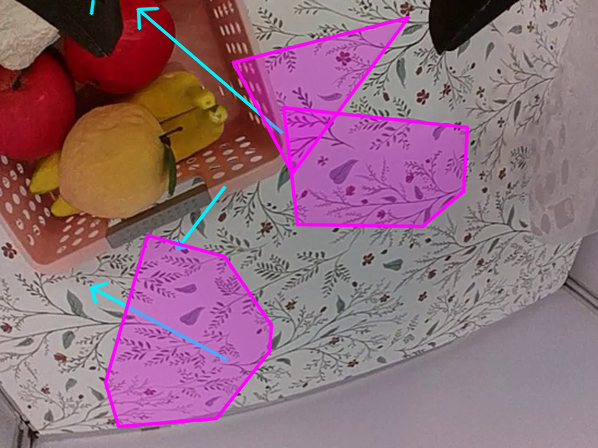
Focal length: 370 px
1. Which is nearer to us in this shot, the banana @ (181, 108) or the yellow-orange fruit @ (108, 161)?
The yellow-orange fruit
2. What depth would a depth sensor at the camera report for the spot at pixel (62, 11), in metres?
0.061 meters
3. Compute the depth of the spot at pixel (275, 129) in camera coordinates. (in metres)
0.249 meters
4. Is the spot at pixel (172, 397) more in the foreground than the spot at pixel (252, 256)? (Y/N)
N
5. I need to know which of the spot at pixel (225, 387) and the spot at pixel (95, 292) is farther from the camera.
The spot at pixel (225, 387)
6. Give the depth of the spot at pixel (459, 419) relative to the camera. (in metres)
0.507 meters
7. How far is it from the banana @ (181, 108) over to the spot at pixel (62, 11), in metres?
0.185 meters
